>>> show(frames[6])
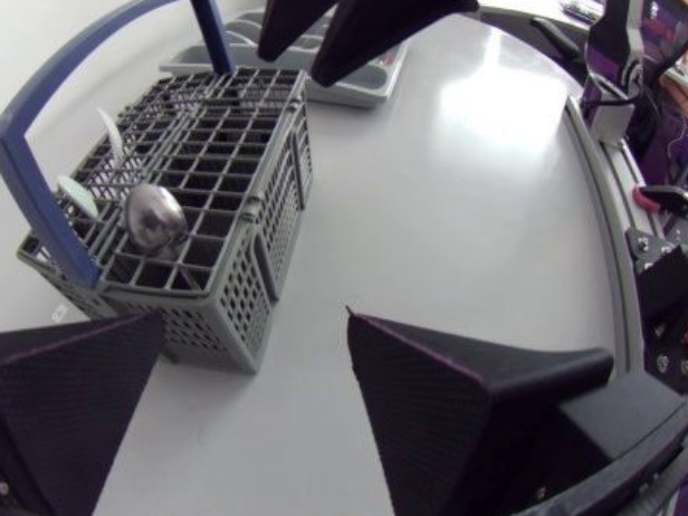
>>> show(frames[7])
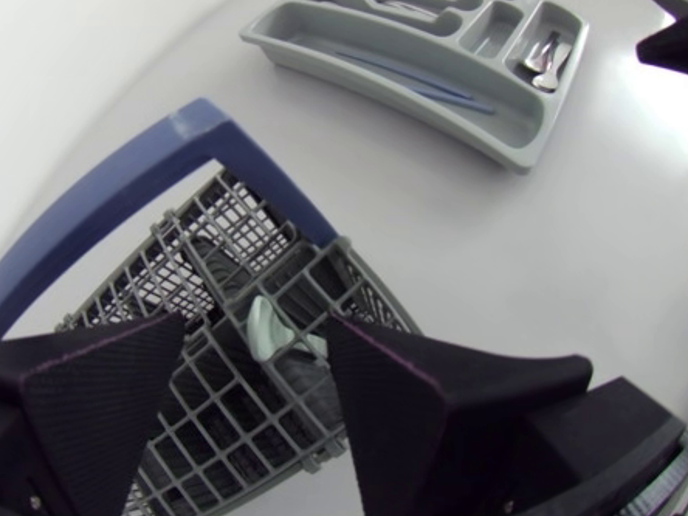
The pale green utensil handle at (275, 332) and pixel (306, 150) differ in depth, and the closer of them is the pale green utensil handle at (275, 332).
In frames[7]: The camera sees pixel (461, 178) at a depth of 28.4 centimetres.
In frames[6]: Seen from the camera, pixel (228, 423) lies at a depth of 21.4 centimetres.
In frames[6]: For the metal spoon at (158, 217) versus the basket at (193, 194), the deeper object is the basket.
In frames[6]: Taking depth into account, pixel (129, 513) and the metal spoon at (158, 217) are 21.3 centimetres apart.
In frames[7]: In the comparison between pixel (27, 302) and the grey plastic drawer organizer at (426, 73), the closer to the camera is pixel (27, 302).
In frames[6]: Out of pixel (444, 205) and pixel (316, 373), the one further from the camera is pixel (444, 205).
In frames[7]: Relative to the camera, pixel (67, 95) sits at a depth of 39.7 centimetres.
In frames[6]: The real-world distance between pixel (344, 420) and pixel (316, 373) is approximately 4.0 centimetres.
